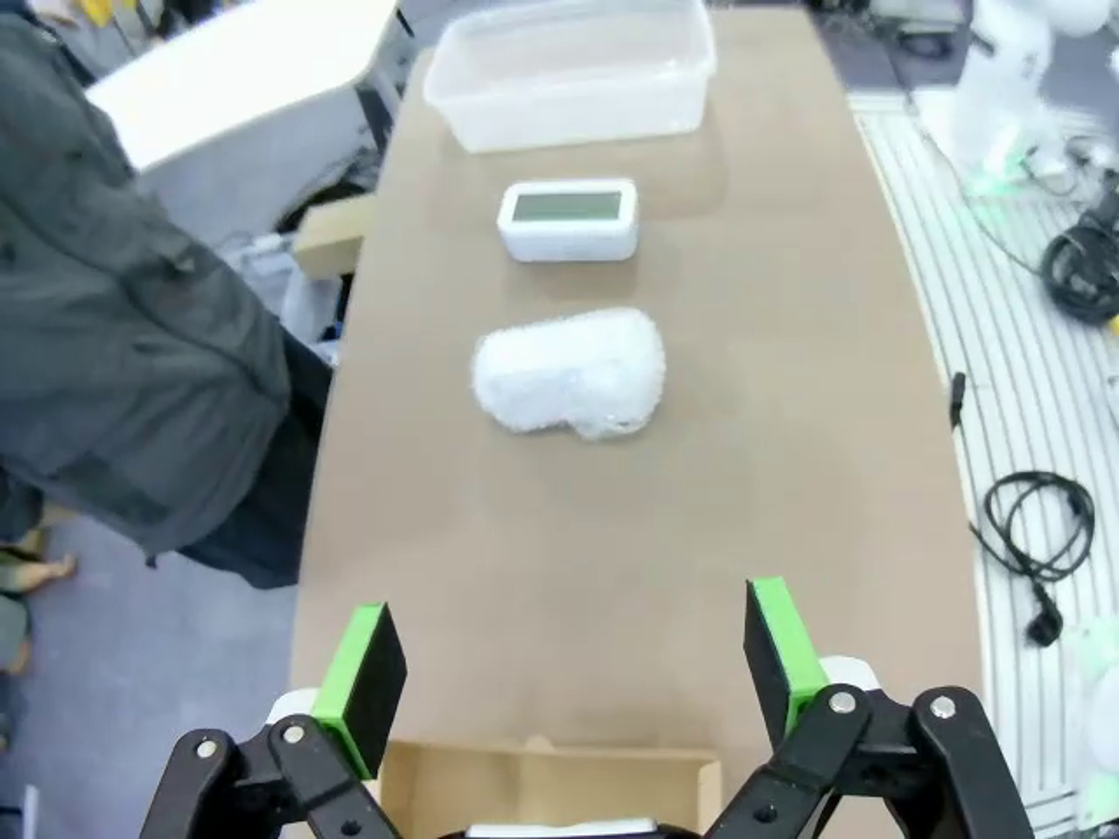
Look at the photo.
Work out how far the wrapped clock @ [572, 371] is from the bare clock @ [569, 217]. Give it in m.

0.195

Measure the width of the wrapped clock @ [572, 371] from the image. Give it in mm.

94

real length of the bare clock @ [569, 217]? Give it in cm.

13.8

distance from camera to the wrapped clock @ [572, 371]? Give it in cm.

49.3

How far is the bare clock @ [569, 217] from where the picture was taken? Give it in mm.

600

